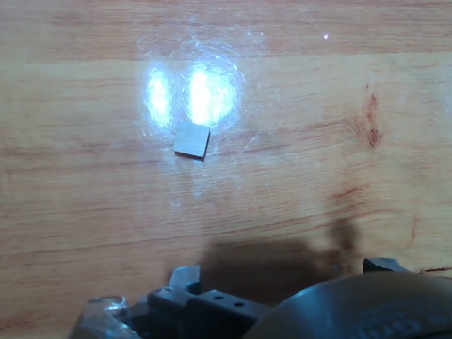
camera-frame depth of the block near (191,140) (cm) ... 40
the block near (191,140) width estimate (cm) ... 3
